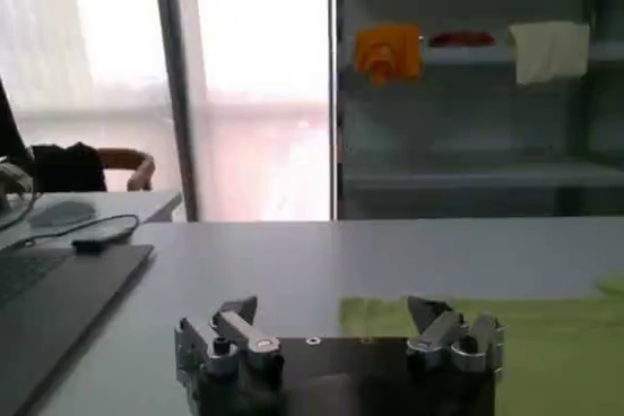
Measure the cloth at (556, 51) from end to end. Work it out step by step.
Actual size: about 19.7 cm
Edge pixels: (516, 54), (588, 49)
Size in the image = sqrt((588 - 516)^2 + (54 - 49)^2) = 72 px
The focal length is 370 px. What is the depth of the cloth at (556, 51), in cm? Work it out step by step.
Depth = focal length * actual size / size in the image = 370 * 19.7 / 72 = 101.2 cm
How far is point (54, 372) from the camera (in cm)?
29.6
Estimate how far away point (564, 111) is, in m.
1.42
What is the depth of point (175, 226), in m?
0.61
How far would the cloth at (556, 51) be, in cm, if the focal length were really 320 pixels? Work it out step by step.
Depth = focal length * actual size / size in the image = 320 * 19.7 / 72 = 87.6 cm
